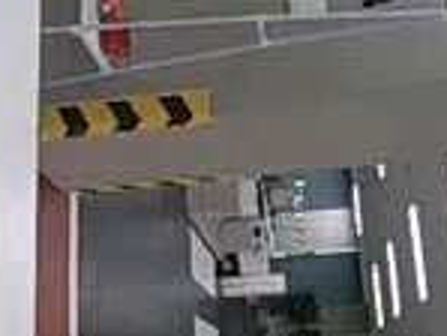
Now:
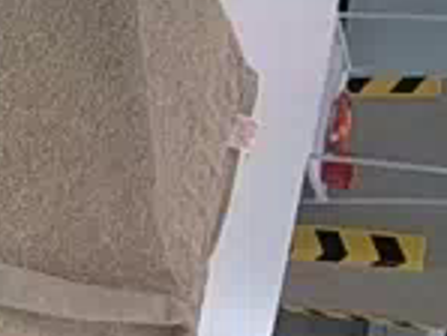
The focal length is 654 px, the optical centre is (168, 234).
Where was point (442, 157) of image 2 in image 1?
[208, 12]
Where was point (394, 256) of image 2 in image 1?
[182, 113]
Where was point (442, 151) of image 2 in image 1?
[207, 6]
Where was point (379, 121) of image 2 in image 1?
out of view
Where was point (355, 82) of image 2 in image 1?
out of view
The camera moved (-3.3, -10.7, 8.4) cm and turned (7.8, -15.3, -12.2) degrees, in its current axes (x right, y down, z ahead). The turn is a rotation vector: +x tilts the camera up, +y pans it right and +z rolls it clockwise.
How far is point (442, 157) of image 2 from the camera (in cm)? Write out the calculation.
Same point in image 1: (208, 12)
Lens distortion: small
Corrected for the turn = (208, 12) rotated by (-7.8, 15.3, 12.2) degrees = (424, 129)
Parallax in y = 129 - 157 = -28 px
Pixels from centre = 129 - 234 = -105 px
Depth = (focal length * move down - pixels from centre * move ahead) / parallax = (654 * (-10.7) - (-105) * 8.4) / (-28) = (-6997.8 - (-882)) / (-28) = -6115.8 / (-28) = 218.4 cm
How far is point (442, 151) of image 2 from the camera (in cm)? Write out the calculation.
Same point in image 1: (207, 6)
Lens distortion: small
Corrected for the turn = (207, 6) rotated by (-7.8, 15.3, 12.2) degrees = (424, 123)
Parallax in y = 123 - 151 = -28 px
Pixels from centre = 123 - 234 = -111 px
Depth = (focal length * move down - pixels from centre * move ahead) / parallax = (654 * (-10.7) - (-111) * 8.4) / (-28) = (-6997.8 - (-932.4)) / (-28) = -6065.4 / (-28) = 216.6 cm
